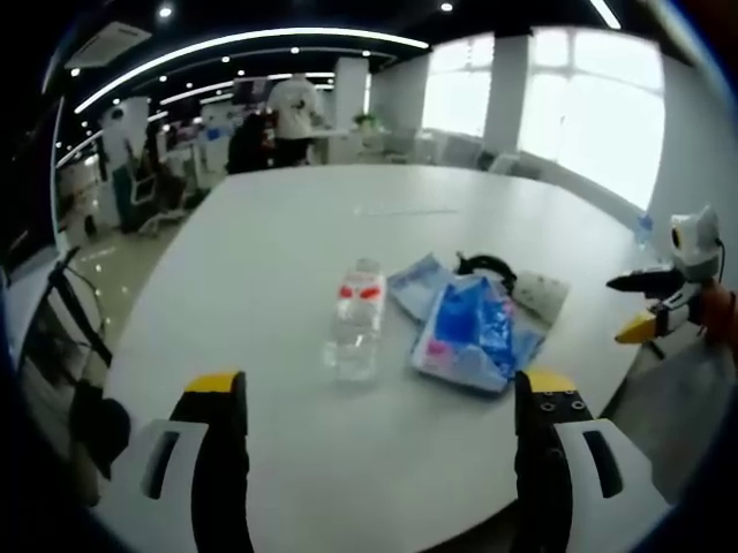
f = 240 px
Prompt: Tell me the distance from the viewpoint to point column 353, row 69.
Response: roughly 418.1 cm

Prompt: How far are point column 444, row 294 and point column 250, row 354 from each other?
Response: roughly 24.0 cm

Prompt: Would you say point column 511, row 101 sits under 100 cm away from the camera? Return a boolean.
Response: false

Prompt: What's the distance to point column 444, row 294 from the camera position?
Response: roughly 29.8 cm

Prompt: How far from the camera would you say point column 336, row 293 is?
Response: roughly 32.8 cm

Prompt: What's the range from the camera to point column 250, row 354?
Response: roughly 23.0 cm

